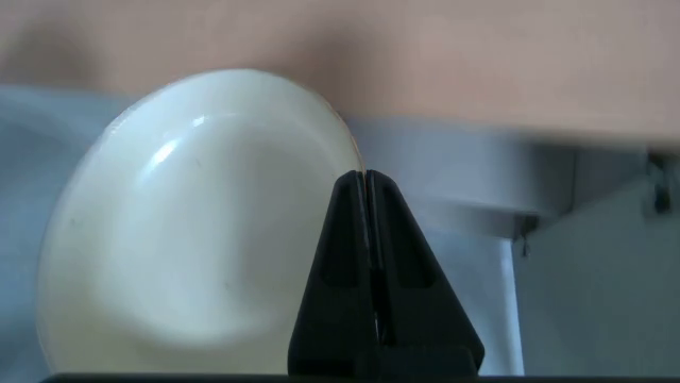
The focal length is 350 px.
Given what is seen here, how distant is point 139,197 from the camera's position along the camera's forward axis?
0.585 ft

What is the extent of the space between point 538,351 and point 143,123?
25.63 inches

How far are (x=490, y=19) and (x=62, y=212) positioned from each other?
25.7 centimetres

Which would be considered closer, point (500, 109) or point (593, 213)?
point (500, 109)

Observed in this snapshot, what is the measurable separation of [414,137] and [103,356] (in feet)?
1.710

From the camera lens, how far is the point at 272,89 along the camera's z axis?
0.172 metres

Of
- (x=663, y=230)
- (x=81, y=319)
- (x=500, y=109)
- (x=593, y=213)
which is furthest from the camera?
(x=593, y=213)

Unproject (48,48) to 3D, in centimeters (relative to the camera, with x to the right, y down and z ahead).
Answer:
(-24.9, -12.3, 29.9)

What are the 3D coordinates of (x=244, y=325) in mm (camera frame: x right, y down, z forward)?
(-44, 63, 163)

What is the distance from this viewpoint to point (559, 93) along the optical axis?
0.637ft

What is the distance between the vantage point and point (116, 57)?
27.7cm

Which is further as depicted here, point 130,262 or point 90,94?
point 90,94

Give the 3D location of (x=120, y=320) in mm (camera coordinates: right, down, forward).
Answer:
(-100, 60, 160)

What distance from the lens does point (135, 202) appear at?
177mm

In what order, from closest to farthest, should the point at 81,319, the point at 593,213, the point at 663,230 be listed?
1. the point at 81,319
2. the point at 663,230
3. the point at 593,213

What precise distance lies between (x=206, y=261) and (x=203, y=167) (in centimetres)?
4.9

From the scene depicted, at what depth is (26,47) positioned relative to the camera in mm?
305

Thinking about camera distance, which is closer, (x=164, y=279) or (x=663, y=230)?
(x=164, y=279)

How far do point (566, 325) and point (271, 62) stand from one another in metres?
0.474

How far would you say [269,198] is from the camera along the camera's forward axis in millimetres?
176

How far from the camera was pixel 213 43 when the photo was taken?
0.849ft

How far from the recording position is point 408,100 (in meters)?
0.212

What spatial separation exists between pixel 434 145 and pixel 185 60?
41.9 centimetres
